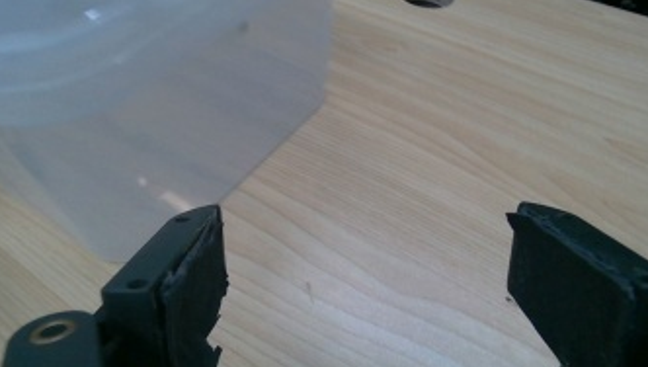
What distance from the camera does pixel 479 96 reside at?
0.288 metres

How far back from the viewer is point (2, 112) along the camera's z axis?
0.127 metres

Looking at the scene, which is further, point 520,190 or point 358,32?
point 358,32

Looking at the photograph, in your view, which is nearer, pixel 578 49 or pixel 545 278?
pixel 545 278

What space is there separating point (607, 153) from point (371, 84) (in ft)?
0.504

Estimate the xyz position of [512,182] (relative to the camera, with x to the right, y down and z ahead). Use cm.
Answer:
(10.7, 0.0, 23.8)

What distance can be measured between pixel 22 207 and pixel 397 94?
0.737ft

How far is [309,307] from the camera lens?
18.5 centimetres

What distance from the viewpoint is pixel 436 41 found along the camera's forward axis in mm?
330

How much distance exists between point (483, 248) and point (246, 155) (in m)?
0.131

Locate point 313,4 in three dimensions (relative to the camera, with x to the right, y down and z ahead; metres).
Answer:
(-0.005, -0.094, 0.228)

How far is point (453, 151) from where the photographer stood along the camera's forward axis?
25.2 centimetres

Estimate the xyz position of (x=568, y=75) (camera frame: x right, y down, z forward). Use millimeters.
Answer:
(180, -79, 309)

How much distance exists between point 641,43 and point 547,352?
0.297 meters

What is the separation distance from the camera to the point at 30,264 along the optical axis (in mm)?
193

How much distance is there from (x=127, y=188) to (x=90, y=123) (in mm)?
36

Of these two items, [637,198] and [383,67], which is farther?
[383,67]

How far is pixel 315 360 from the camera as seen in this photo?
17.1cm

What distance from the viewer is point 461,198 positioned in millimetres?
229

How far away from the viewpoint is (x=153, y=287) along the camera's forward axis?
6.7 centimetres

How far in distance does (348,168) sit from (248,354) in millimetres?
113

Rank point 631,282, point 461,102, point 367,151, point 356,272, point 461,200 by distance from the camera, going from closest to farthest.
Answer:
point 631,282, point 356,272, point 461,200, point 367,151, point 461,102

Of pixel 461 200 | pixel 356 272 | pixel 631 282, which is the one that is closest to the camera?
pixel 631 282
